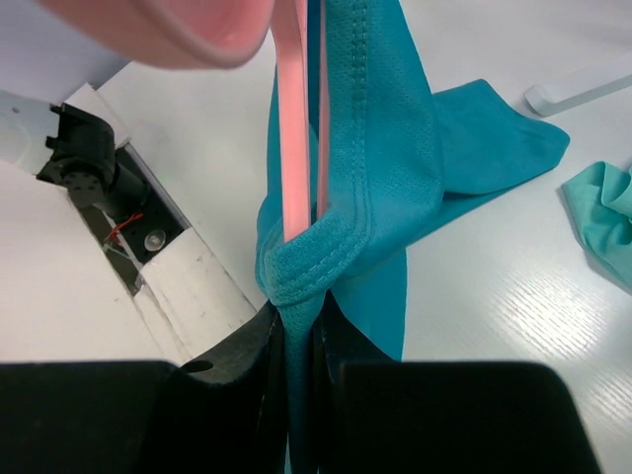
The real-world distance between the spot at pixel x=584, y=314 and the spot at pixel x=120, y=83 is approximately 72.8 cm.
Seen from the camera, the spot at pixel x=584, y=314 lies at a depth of 35.3 cm.
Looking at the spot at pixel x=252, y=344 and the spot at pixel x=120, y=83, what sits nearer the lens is the spot at pixel x=252, y=344.
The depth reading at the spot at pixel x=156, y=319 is 47.2 cm.
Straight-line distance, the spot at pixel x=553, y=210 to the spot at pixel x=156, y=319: 46.0 cm.
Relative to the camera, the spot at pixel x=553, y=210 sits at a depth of 39.4 cm.
